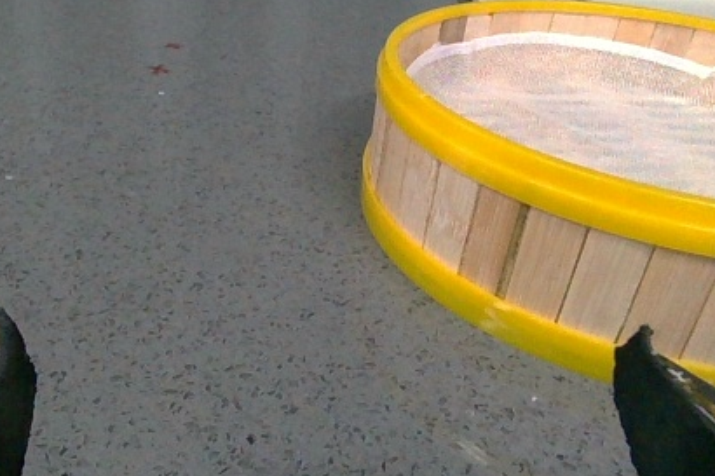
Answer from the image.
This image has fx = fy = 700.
Distance of the steamer basket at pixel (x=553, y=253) from the gripper fingertips, in centimeters?
around 13.7 centimetres
